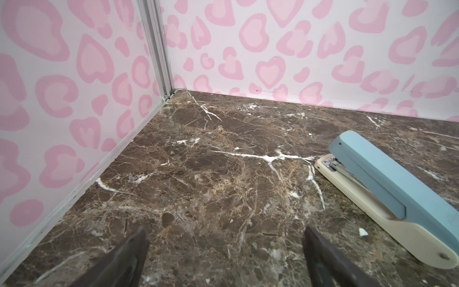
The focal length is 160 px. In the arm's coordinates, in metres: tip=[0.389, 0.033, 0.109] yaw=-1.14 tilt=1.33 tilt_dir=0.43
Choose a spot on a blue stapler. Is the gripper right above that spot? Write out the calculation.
Blue stapler: pixel (397, 194)
Going straight down, the gripper lands at: (220, 280)
Error right in the picture ≈ 0.191 m
Error up in the picture ≈ 0.057 m
Picture right, in the arm's axes = (cos(yaw), sin(yaw)) = (cos(-1.14), sin(-1.14)) = (0.418, -0.909)
Picture up, in the arm's axes = (-sin(yaw), cos(yaw)) = (0.909, 0.418)
Move = error right · picture right + error up · picture up = 0.191 · (0.418, -0.909) + 0.057 · (0.909, 0.418) = (0.132, -0.150) m
New position = tip + move = (0.389, 0.033) + (0.132, -0.150) = (0.521, -0.117) m
Distance to move = √(0.132² + (-0.150)²) = 0.200 m
Lined up (within 0.02 m)? 0.200 ≥ 0.02, so no
